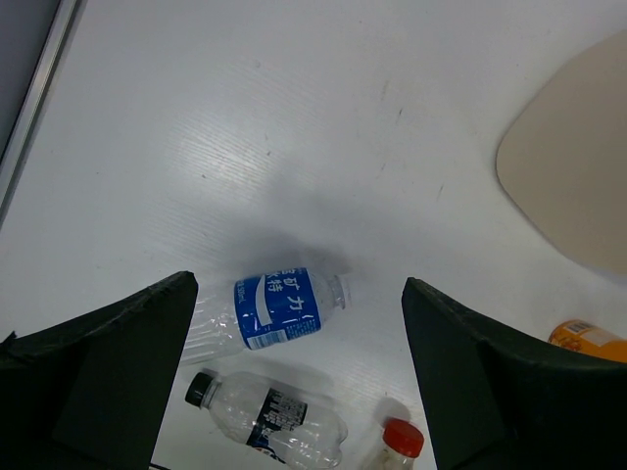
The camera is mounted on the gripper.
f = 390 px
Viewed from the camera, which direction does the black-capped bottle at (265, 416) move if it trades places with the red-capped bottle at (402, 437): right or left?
right
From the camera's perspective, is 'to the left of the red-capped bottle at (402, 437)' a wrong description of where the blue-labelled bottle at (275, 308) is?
no
